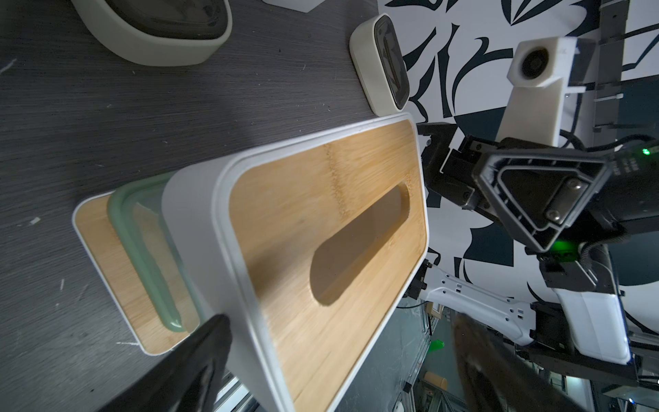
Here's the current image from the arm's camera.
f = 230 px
<question>Which way, up or down in its own camera frame, should the end effector shift to point directly at the bamboo-lidded white box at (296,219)?</question>
<answer>up</answer>
<question>How far must the jaws travel forward to reach the level of the bamboo-lidded white box?</question>
<answer>about 0.02 m</answer>
